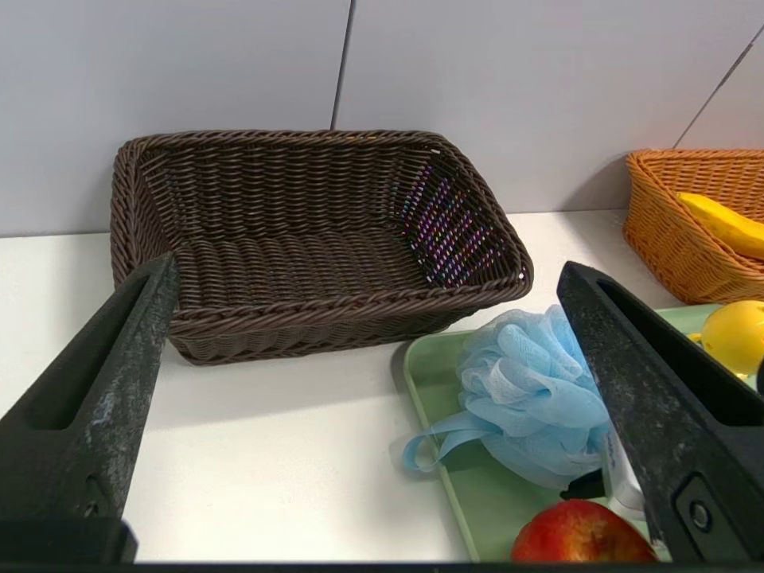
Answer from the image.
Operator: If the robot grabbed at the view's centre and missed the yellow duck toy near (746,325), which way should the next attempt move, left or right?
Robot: right
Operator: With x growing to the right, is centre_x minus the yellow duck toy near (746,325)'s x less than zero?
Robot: yes
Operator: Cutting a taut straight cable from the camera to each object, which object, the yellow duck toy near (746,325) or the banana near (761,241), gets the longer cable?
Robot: the banana
